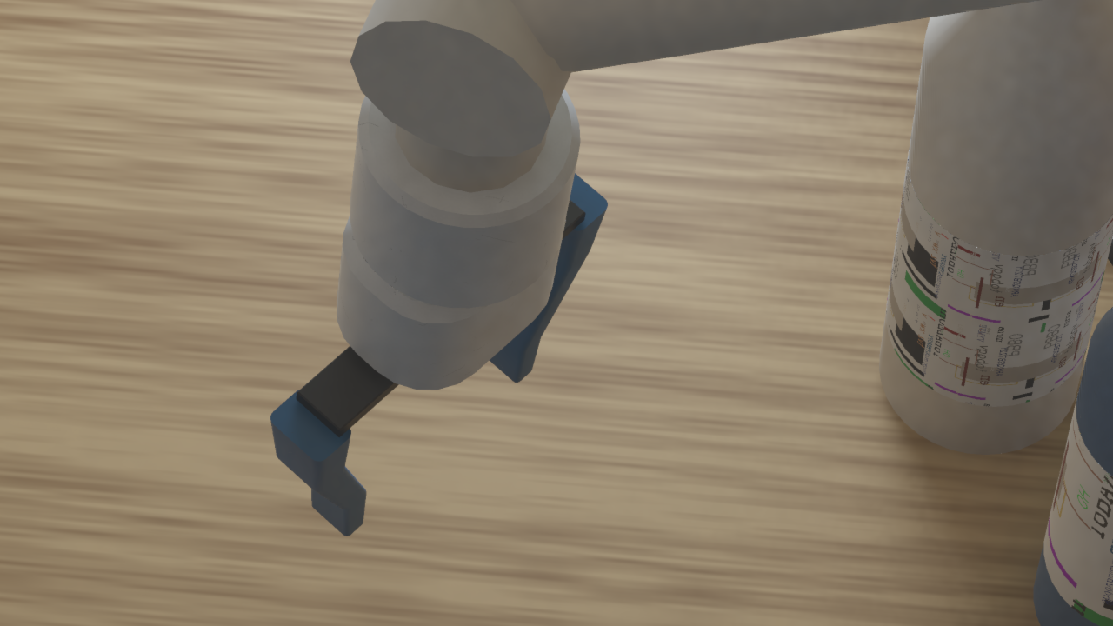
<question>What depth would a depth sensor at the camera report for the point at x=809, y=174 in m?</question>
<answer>Approximately 1.69 m</answer>
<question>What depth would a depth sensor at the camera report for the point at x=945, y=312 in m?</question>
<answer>Approximately 1.53 m</answer>
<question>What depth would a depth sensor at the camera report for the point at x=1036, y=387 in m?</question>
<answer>Approximately 1.57 m</answer>
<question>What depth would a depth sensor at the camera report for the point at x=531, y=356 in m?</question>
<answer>Approximately 1.37 m</answer>
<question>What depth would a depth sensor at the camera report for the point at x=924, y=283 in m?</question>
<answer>Approximately 1.53 m</answer>
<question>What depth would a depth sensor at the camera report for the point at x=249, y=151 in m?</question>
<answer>Approximately 1.70 m</answer>
